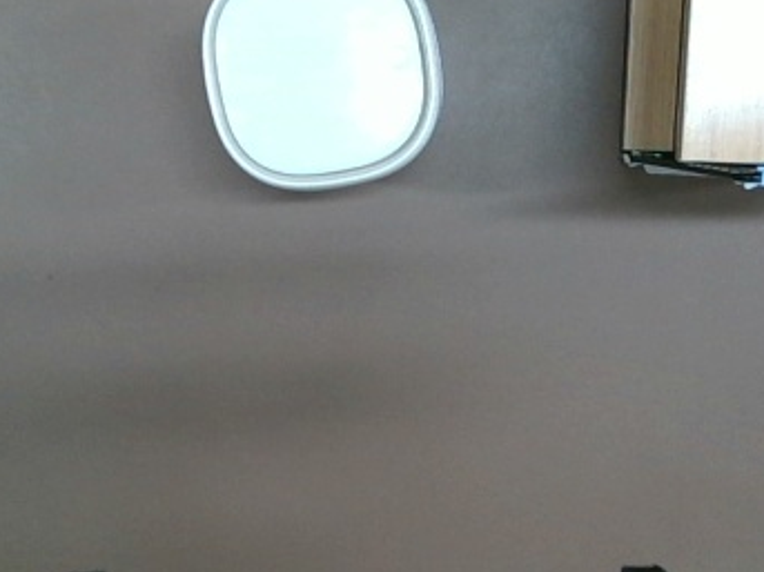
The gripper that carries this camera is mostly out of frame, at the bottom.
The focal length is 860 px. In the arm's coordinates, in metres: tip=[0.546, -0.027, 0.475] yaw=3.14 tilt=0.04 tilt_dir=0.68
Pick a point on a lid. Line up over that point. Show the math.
Lid: at (321, 47)
Going straight down, the gripper lands at: (440, 237)
Error right in the picture ≈ -0.060 m
Error up in the picture ≈ 0.125 m
Picture right, in the arm's axes = (cos(yaw), sin(yaw)) = (cos(3.14), sin(3.14)) = (-1.000, 0.002)
Picture up, in the arm's axes = (-sin(yaw), cos(yaw)) = (-0.002, -1.000)
Move = error right × picture right + error up × picture up = -0.060 × (-1.000, 0.002) + 0.125 × (-0.002, -1.000) = (0.060, -0.125) m
Target = tip + move = (0.546, -0.027) + (0.060, -0.125) = (0.606, -0.152) m
Length of the move = √(0.060² + (-0.125)²) = 0.139 m
Lined up already (within 0.02 m)? 0.139 ≥ 0.02, so no
